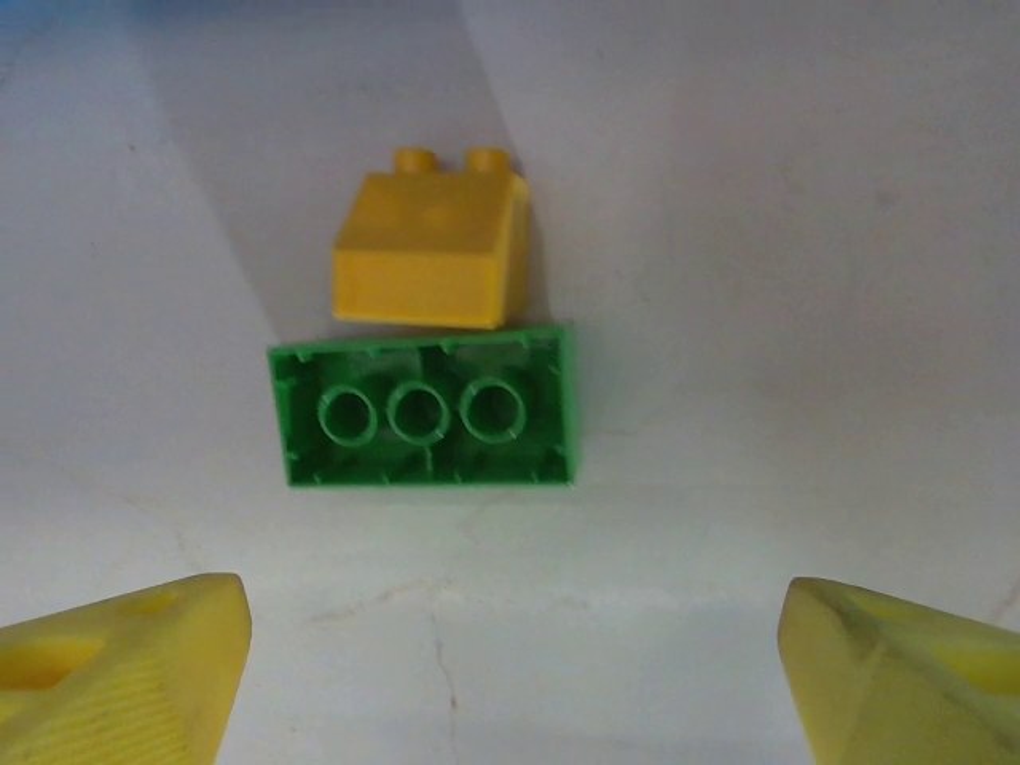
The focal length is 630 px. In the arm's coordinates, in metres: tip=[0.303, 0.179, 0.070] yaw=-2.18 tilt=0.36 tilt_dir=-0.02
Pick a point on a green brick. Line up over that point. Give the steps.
Green brick: pixel (424, 416)
Spot straight below the gripper: (563, 484)
Gap right in the image ≈ -0.028 m
Gap up in the image ≈ 0.019 m
Image right, in the arm's axes = (cos(yaw), sin(yaw)) = (cos(-2.18), sin(-2.18)) = (-0.572, -0.820)
Image up, in the arm's axes = (-sin(yaw), cos(yaw)) = (0.820, -0.572)
Move = gap right · image right + gap up · image up = -0.028 · (-0.572, -0.820) + 0.019 · (0.820, -0.572) = (0.032, 0.012) m
Target = tip + move = (0.303, 0.179) + (0.032, 0.012) = (0.335, 0.191) m
Length of the move = √(0.032² + 0.012²) = 0.034 m
Lined up to begin with (within 0.02 m)? 0.034 ≥ 0.02, so no
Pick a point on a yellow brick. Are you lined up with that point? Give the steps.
Yellow brick: pixel (427, 257)
Spot straight below the gripper: (563, 484)
Gap right in the image ≈ -0.022 m
Gap up in the image ≈ 0.052 m
Image right, in the arm's axes = (cos(yaw), sin(yaw)) = (cos(-2.18), sin(-2.18)) = (-0.572, -0.820)
Image up, in the arm's axes = (-sin(yaw), cos(yaw)) = (0.820, -0.572)
Move = gap right · image right + gap up · image up = -0.022 · (-0.572, -0.820) + 0.052 · (0.820, -0.572) = (0.055, -0.012) m
Target = tip + move = (0.303, 0.179) + (0.055, -0.012) = (0.358, 0.167) m
Length of the move = √(0.055² + (-0.012)²) = 0.056 m
Lined up (within 0.02 m)? 0.056 ≥ 0.02, so no
